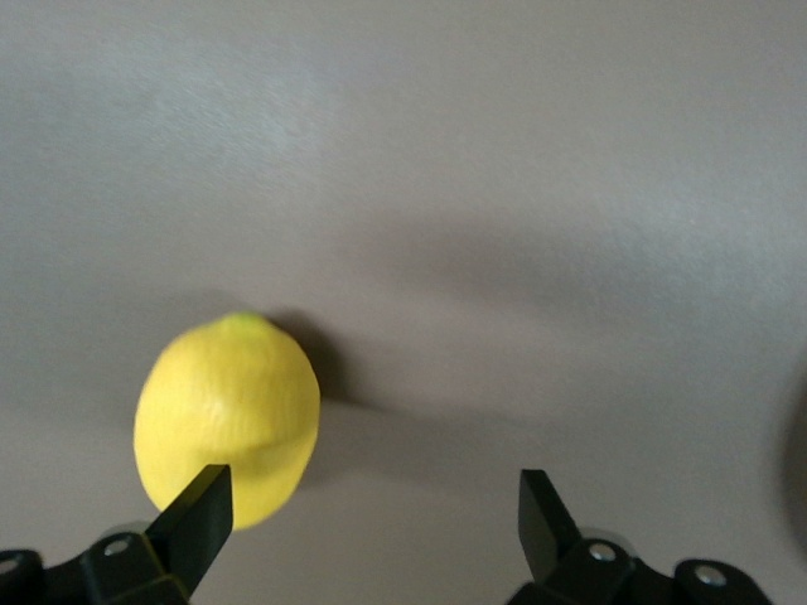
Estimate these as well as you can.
<question>Report the depth value at the lemon at (231, 391). Tell me briefly.</question>
<answer>Close to 16.6 cm.</answer>
<question>Is the lemon at (231, 391) sitting left or right of the fingertips? Tell me briefly.</question>
<answer>Left, as far as I can tell.</answer>
<question>How much should the hand move up or down, in its own frame, to line up with the lemon at (231, 391)? Tell me briefly.</question>
<answer>A correction of 3.4 cm up.</answer>
